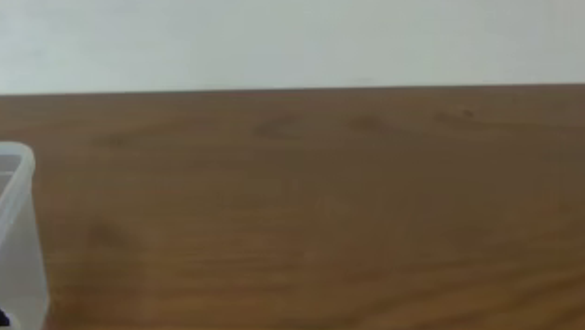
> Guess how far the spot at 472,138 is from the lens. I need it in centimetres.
52.5
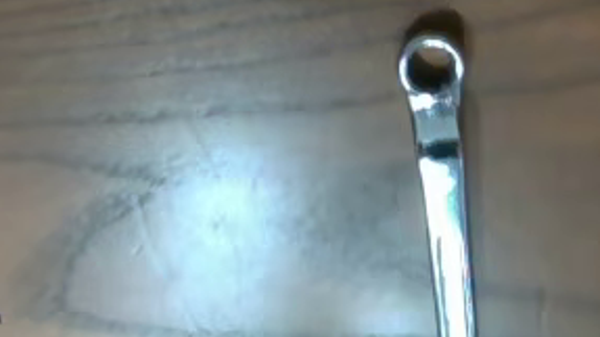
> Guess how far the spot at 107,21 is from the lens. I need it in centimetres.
17.1
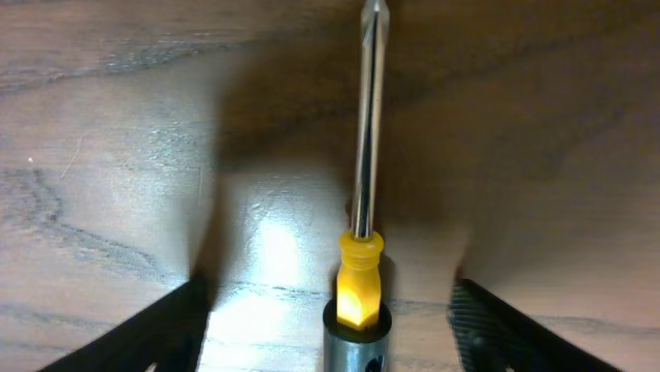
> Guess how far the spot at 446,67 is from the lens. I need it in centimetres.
7.0
